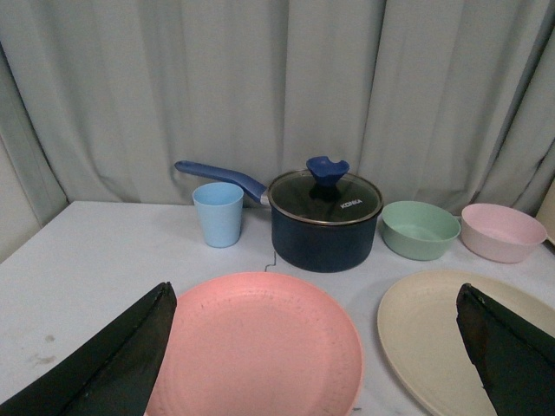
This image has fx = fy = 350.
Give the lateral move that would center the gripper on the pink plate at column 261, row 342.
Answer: left: 2.7 cm
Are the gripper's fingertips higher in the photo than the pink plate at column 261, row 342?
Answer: yes
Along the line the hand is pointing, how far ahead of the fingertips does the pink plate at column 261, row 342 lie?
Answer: 19.0 cm
